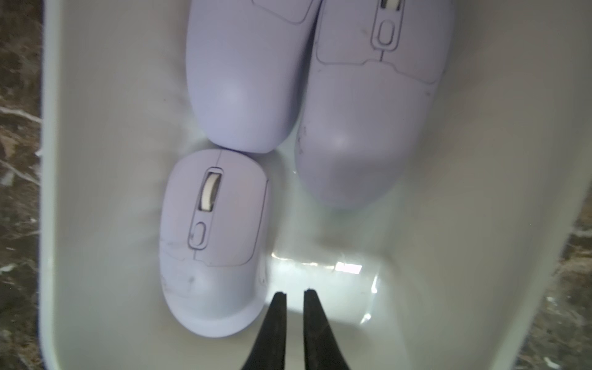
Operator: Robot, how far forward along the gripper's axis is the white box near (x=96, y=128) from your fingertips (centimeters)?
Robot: 1.9 cm.
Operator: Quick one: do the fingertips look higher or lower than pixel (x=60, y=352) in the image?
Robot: Higher.
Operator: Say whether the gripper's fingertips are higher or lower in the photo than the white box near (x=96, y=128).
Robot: Lower.
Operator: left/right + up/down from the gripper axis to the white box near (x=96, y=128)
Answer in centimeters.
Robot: 7.9 cm to the left; 7.0 cm up.
